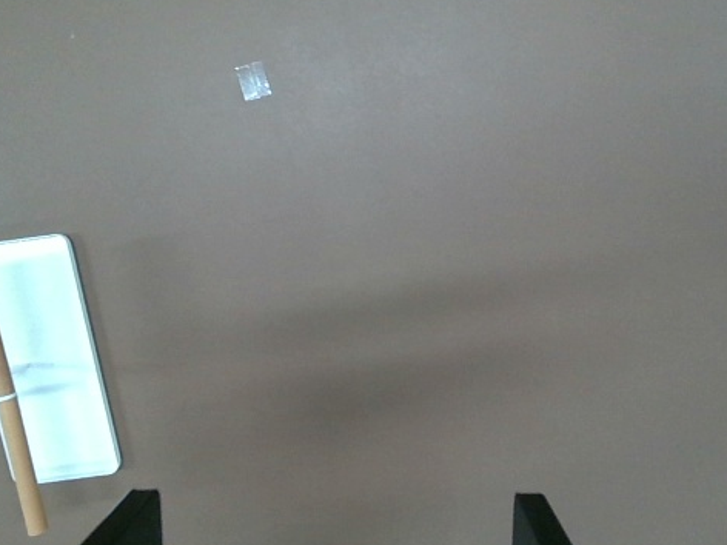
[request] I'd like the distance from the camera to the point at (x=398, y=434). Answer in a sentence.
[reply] The camera sees the point at (x=398, y=434) at a depth of 0.582 m.
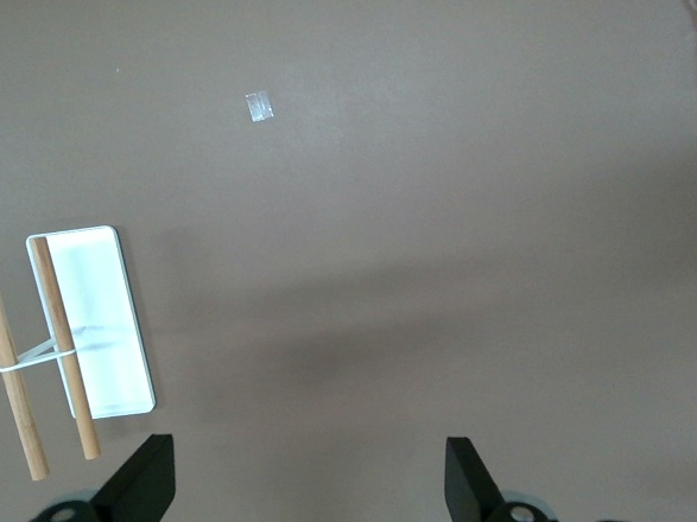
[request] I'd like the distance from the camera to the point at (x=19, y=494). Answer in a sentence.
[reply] The camera sees the point at (x=19, y=494) at a depth of 0.595 m.
